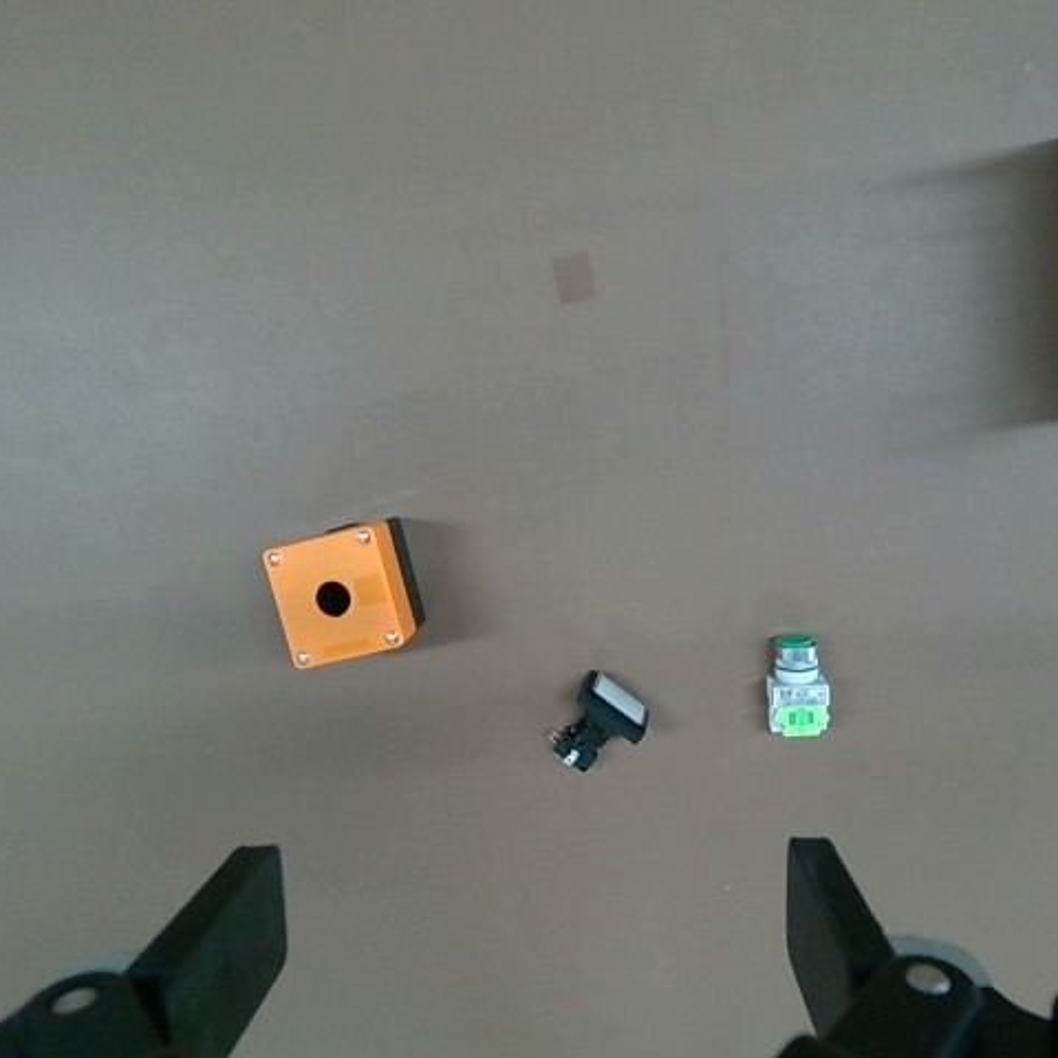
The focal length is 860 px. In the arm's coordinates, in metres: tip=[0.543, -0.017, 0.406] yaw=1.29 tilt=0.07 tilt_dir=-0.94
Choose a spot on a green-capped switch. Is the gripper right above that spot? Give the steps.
Green-capped switch: at (799, 686)
Where the gripper would land: (606, 543)
Error right in the picture: about 0.124 m
Error up in the picture: about -0.092 m
Picture right, in the arm's axes = (cos(yaw), sin(yaw)) = (cos(1.29), sin(1.29)) = (0.277, 0.961)
Picture up, in the arm's axes = (-sin(yaw), cos(yaw)) = (-0.961, 0.277)
Move = error right * picture right + error up * picture up = 0.124 * (0.277, 0.961) + (-0.092) * (-0.961, 0.277) = (0.123, 0.094) m
Target = tip + move = (0.543, -0.017) + (0.123, 0.094) = (0.666, 0.077) m
Length of the move = sqrt(0.123^2 + 0.094^2) = 0.155 m
Lined up (within 0.02 m)? 0.155 >= 0.02, so no
